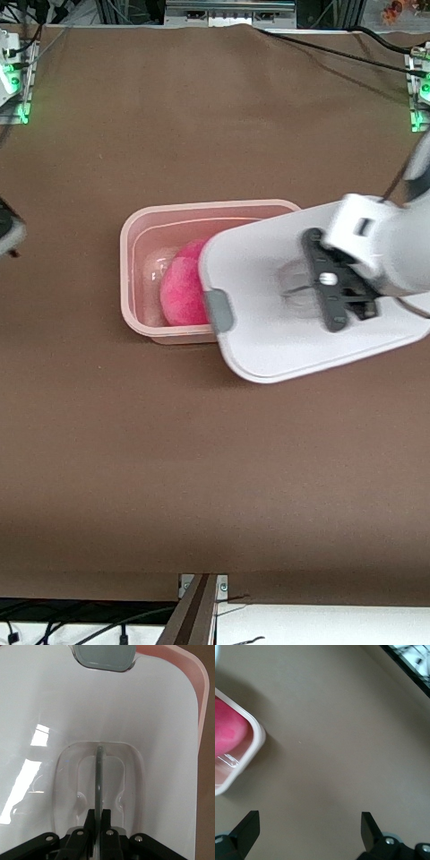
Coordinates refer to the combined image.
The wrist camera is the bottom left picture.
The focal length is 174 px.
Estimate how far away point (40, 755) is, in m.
0.182
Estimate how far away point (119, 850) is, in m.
0.092
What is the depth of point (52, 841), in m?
0.107
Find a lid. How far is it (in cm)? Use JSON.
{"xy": [19, 712], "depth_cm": 16.8}
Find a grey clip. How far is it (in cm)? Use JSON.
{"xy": [104, 654], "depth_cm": 17.1}
